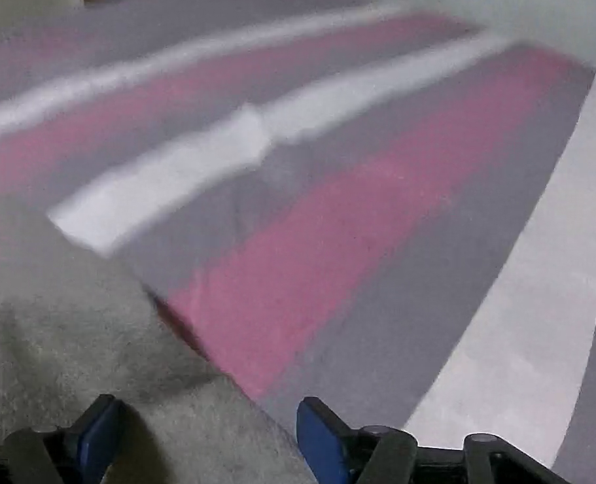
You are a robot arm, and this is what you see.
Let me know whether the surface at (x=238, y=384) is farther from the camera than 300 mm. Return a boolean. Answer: False
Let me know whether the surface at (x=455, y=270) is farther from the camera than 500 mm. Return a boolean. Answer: False
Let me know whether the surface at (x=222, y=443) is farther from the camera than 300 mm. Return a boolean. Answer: False
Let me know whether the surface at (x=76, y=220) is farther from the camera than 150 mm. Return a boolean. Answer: True
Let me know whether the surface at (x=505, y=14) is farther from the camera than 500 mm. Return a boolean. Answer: True
